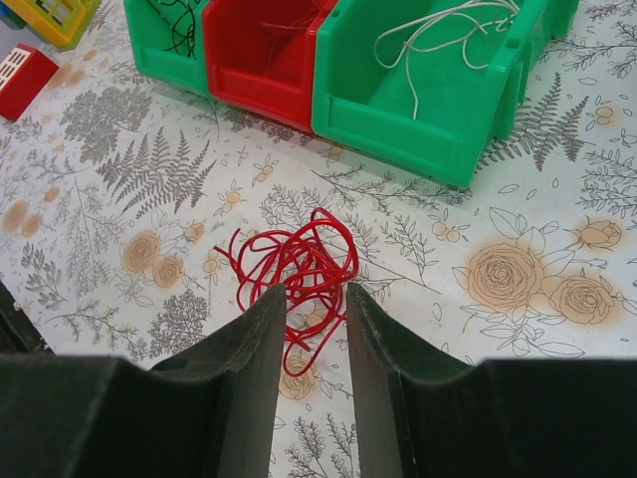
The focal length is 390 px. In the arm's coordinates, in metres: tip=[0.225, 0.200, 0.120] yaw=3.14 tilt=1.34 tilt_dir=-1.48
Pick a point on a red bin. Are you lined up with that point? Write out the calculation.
Red bin: pixel (260, 44)
Going straight down, the gripper lands at: (380, 345)
Error right in the picture ≈ -0.084 m
Error up in the picture ≈ 0.266 m
Picture right, in the arm's axes = (cos(yaw), sin(yaw)) = (cos(3.14), sin(3.14)) = (-1.000, 0.002)
Picture up, in the arm's axes = (-sin(yaw), cos(yaw)) = (-0.002, -1.000)
Move = error right * picture right + error up * picture up = -0.084 * (-1.000, 0.002) + 0.266 * (-0.002, -1.000) = (0.083, -0.266) m
Target = tip + move = (0.225, 0.200) + (0.083, -0.266) = (0.308, -0.066) m
Distance to move = sqrt(0.083^2 + (-0.266)^2) = 0.279 m
Lined up (within 0.02 m)? 0.279 >= 0.02, so no
